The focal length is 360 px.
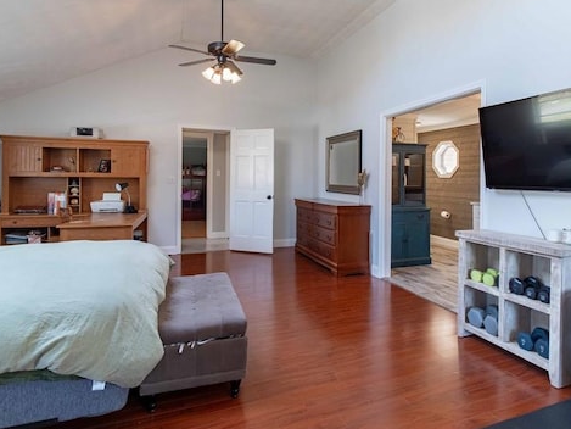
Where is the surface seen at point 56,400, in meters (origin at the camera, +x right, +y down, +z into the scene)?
(-1.02, 0.82, 1.73)

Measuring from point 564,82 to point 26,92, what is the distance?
657 centimetres

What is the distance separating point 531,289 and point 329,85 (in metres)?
4.78

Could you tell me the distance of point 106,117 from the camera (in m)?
5.83

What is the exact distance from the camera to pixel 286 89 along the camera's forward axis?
6625mm

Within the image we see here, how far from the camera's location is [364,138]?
5045 mm

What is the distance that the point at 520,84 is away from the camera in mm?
2663

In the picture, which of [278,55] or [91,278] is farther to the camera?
[278,55]

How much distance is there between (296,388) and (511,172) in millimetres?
2206

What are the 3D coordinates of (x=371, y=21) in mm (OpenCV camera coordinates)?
(1202, -2680, 4773)

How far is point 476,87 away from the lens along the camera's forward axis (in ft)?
10.1

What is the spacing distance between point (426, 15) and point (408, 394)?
12.0 feet

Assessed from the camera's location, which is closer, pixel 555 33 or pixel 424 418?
pixel 424 418

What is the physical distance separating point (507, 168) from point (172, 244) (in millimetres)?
5187

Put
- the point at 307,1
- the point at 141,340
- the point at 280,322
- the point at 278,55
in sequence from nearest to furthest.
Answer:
the point at 141,340
the point at 280,322
the point at 307,1
the point at 278,55

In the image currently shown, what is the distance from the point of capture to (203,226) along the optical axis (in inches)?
376

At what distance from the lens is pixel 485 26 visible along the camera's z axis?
2958 millimetres

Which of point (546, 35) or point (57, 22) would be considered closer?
point (546, 35)

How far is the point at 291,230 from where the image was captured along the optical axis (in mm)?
6945

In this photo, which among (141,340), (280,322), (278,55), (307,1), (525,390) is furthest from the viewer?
(278,55)

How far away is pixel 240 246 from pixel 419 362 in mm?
4312

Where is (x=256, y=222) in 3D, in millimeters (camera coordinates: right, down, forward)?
(-494, 122, 6336)

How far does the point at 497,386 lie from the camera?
7.27 feet
